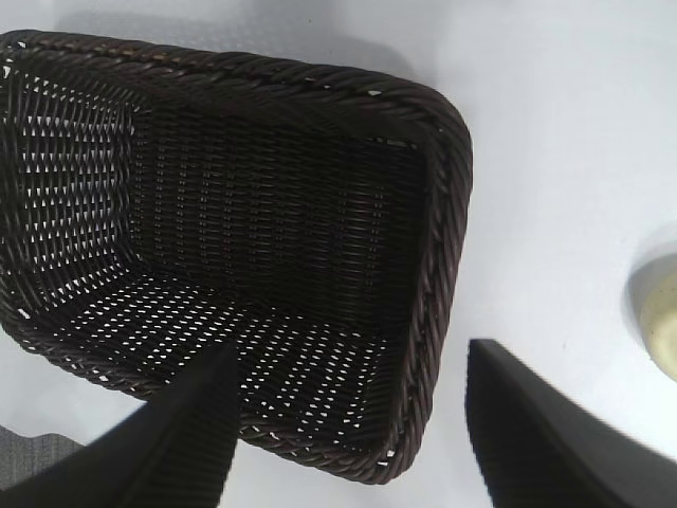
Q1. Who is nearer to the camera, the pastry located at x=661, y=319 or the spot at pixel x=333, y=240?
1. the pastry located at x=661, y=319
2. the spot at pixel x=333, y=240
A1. 1.

